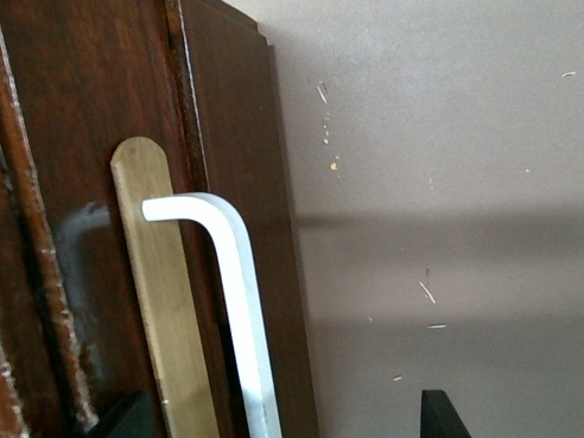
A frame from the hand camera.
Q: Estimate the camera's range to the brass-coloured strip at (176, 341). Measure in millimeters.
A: 164 mm
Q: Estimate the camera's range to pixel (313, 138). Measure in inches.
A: 12 in
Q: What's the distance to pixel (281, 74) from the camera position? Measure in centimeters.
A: 29 cm
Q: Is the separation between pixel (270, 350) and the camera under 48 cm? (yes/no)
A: yes
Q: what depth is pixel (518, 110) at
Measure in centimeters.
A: 25 cm
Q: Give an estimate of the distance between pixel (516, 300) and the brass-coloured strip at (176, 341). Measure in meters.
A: 0.21 m
